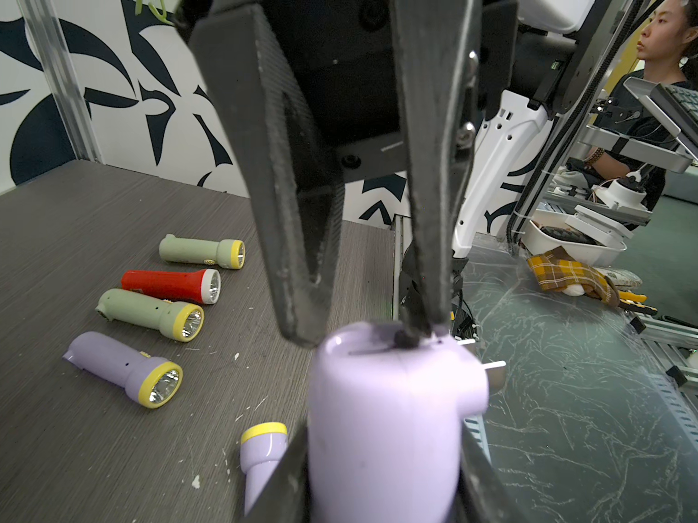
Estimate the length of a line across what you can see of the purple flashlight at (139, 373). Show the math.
Actual span ≈ 12.1 cm
Edge pixels: (76, 338), (174, 393)
Apparent span = √((174 − 76)² + (393 − 338)²) = 112 px
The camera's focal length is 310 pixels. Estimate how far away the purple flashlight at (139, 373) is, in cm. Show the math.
Distance from the camera = focal length × actual span / apparent span = 310 × 12.1 / 112 = 33.5 cm
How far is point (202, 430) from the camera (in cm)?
33.7
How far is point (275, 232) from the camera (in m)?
0.074
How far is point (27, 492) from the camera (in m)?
0.272
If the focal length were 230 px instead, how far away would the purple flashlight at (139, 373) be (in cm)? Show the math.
Distance from the camera = focal length × actual span / apparent span = 230 × 12.1 / 112 = 24.8 cm
